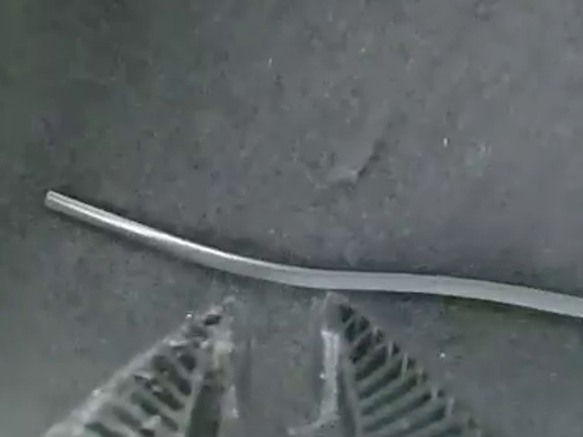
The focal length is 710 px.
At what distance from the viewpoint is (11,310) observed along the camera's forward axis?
0.17 meters

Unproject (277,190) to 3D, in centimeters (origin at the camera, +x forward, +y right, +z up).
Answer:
(16.8, -0.3, 0.7)

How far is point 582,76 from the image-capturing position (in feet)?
0.53

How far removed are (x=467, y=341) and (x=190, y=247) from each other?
0.07 metres

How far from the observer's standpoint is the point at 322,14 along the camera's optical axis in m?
0.16

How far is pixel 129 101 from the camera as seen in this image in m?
0.17

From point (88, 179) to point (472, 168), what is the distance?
90mm

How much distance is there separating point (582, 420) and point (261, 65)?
11.9 centimetres

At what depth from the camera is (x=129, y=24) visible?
16.3cm

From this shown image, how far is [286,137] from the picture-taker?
0.17 meters

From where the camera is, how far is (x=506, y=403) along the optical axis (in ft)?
0.58

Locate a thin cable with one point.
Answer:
(311, 277)

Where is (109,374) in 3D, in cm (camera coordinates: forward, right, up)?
(17.7, -4.5, -3.9)

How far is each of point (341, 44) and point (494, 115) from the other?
39 millimetres

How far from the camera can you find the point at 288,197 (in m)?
0.17
